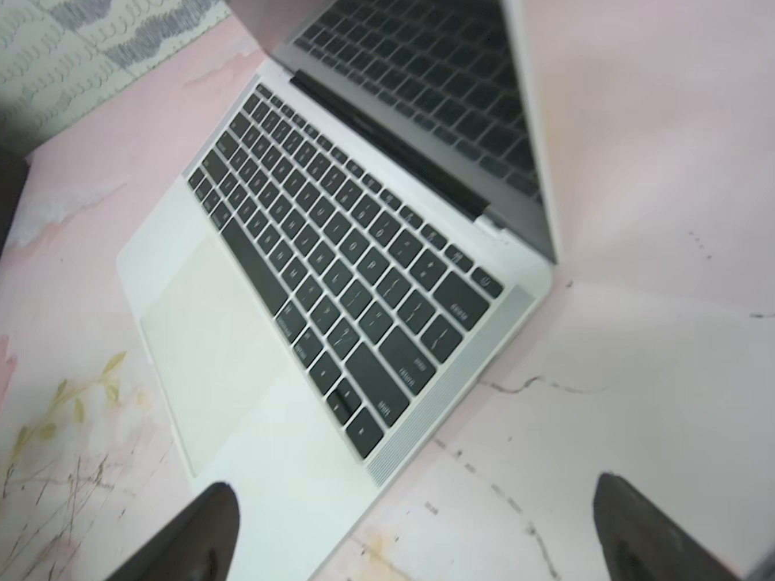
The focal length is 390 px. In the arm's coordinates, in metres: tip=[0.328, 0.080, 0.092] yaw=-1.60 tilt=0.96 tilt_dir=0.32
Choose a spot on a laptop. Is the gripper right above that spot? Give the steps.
Laptop: at (319, 279)
Going straight down, the gripper lands at: (497, 489)
Error right in the picture ≈ -0.095 m
Error up in the picture ≈ 0.101 m
Picture right, in the arm's axes = (cos(yaw), sin(yaw)) = (cos(-1.60), sin(-1.60)) = (-0.029, -1.000)
Picture up, in the arm's axes = (-sin(yaw), cos(yaw)) = (1.000, -0.029)
Move = error right × picture right + error up × picture up = -0.095 × (-0.029, -1.000) + 0.101 × (1.000, -0.029) = (0.104, 0.092) m
New position = tip + move = (0.328, 0.080) + (0.104, 0.092) = (0.432, 0.172) m
Length of the move = √(0.104² + 0.092²) = 0.139 m
Lined up (within 0.02 m)? 0.139 ≥ 0.02, so no
